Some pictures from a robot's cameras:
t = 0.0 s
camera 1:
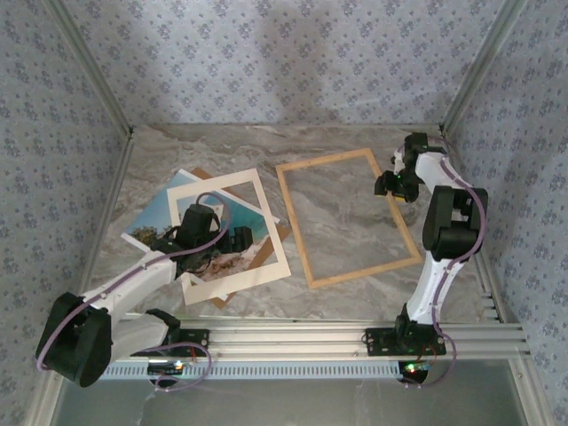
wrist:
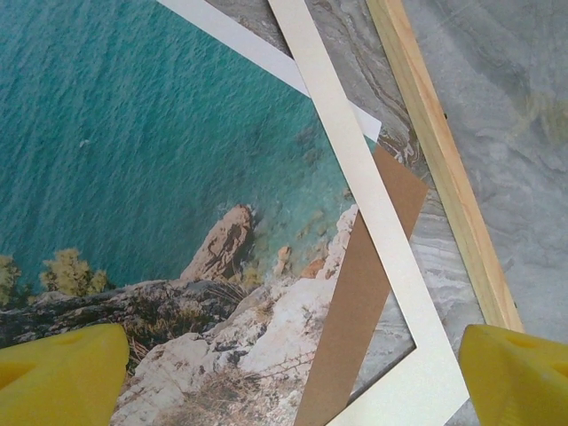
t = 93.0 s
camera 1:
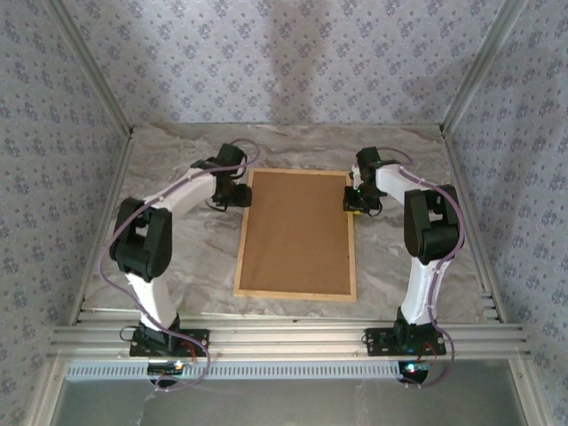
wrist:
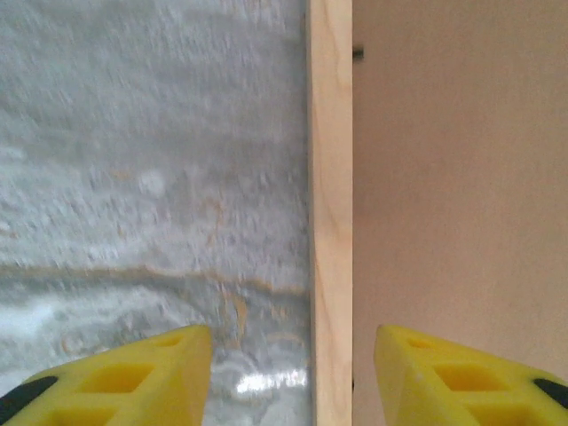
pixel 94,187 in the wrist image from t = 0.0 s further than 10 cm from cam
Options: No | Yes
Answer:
Yes
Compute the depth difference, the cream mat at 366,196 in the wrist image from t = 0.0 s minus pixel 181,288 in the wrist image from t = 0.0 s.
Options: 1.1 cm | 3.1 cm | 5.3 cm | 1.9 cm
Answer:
5.3 cm
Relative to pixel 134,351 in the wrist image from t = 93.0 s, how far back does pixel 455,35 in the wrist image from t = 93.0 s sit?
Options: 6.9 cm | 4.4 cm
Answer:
6.9 cm
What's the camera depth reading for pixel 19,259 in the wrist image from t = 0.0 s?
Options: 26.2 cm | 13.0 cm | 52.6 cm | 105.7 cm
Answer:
13.0 cm
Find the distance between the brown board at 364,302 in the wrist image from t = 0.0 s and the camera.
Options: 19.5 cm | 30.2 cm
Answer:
19.5 cm
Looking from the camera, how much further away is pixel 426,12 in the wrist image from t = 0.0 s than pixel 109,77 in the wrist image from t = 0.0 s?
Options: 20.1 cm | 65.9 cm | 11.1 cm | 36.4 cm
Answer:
11.1 cm
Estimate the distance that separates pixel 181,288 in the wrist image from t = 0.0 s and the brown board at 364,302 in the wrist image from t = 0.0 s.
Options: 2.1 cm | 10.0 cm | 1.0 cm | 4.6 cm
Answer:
10.0 cm
